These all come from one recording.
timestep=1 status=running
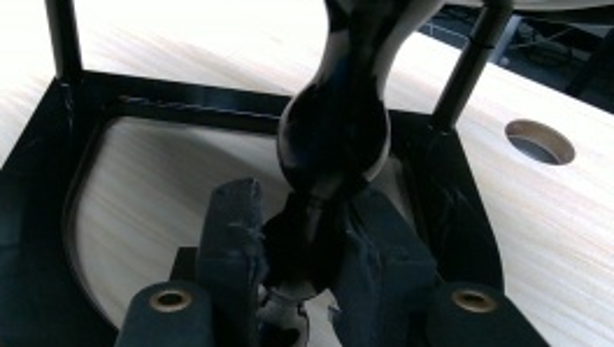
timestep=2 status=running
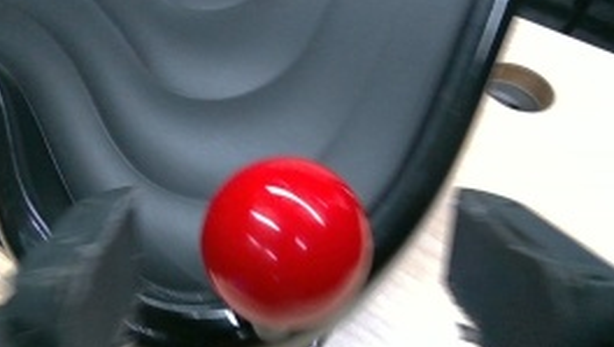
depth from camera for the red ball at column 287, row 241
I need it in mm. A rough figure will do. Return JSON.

{"answer_mm": 96}

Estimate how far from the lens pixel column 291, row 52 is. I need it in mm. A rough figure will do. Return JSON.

{"answer_mm": 160}

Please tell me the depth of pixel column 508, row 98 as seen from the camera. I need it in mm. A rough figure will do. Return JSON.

{"answer_mm": 368}

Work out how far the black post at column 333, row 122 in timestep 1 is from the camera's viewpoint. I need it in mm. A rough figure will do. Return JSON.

{"answer_mm": 81}

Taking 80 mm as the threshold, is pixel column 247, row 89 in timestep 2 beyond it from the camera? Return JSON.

{"answer": true}

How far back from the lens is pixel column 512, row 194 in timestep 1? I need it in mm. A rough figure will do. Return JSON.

{"answer_mm": 338}

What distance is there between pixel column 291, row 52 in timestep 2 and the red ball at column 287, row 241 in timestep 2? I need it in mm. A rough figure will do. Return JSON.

{"answer_mm": 82}

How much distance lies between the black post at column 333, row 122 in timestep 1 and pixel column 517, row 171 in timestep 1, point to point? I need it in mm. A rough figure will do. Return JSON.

{"answer_mm": 307}

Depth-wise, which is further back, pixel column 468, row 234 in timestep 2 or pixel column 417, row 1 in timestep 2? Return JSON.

{"answer": "pixel column 417, row 1 in timestep 2"}

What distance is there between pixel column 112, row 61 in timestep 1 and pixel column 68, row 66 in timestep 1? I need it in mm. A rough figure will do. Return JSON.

{"answer_mm": 72}

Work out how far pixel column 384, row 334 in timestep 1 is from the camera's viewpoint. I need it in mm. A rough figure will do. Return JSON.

{"answer_mm": 80}

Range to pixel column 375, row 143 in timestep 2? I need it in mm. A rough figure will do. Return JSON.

{"answer_mm": 148}

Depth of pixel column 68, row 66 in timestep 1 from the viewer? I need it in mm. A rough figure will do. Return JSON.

{"answer_mm": 288}

